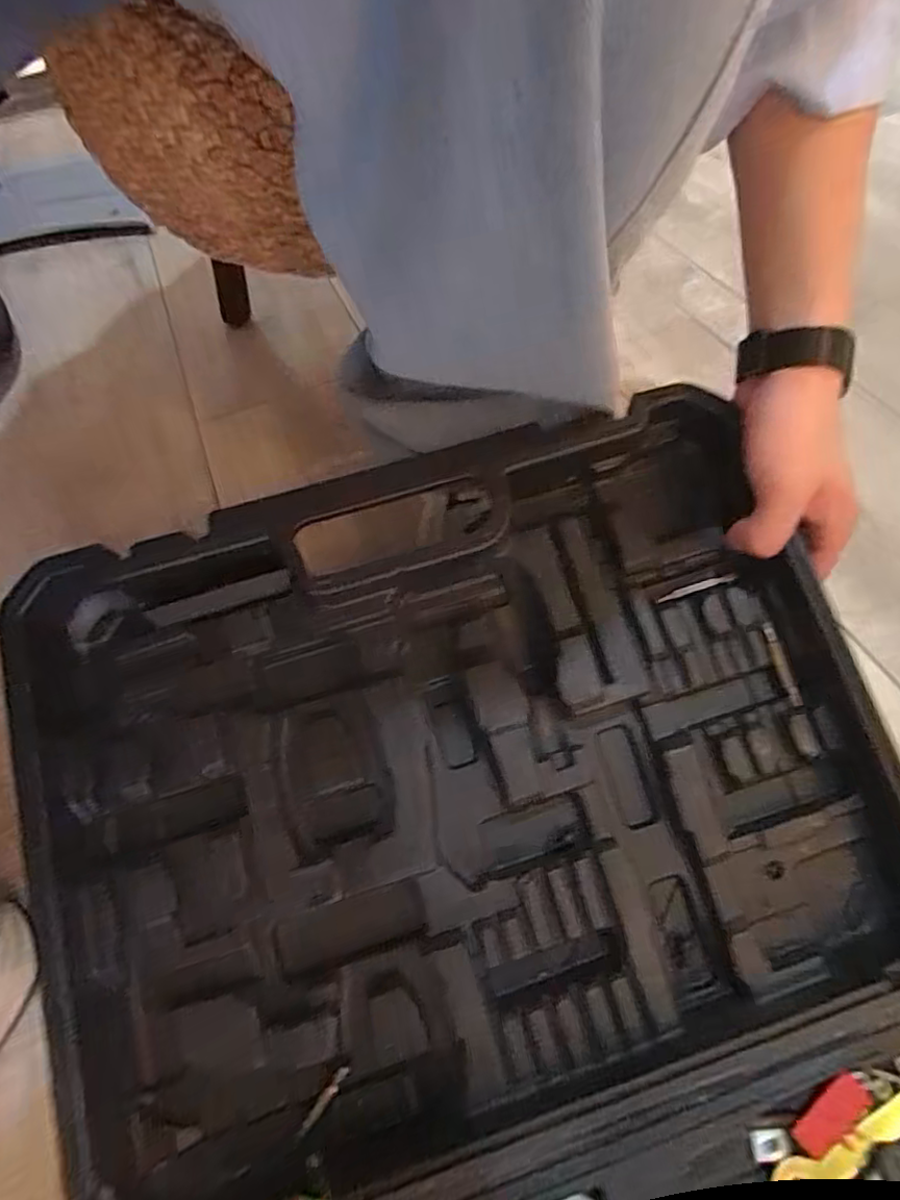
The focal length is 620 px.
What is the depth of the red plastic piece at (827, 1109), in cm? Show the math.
Edge pixels: (862, 1079), (800, 1150)
Real span ≈ 4.5 cm
Span in the image = √((862 − 800)² + (1150 − 1079)²) = 94 px
Depth = focal length × real span / span in the image = 620 × 4.5 / 94 = 29.7 cm
